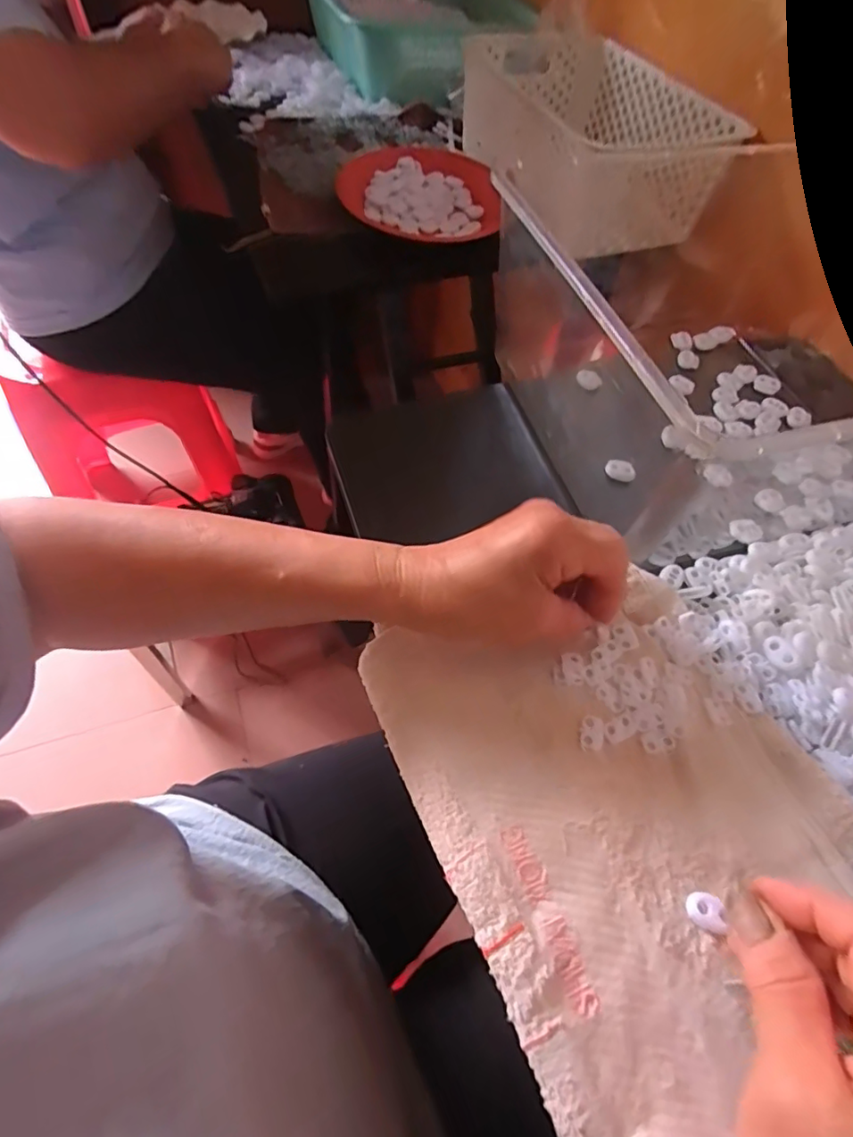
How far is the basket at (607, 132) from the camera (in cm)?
67.2
